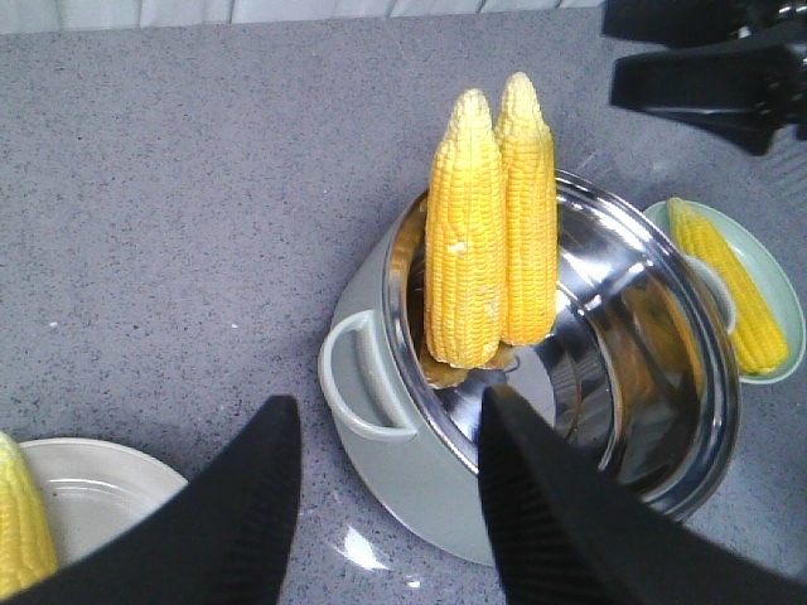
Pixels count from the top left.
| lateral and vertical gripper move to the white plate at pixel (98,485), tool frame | Left: 16.1 cm; down: 16.8 cm. |
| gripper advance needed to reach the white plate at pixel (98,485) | 18.9 cm. |
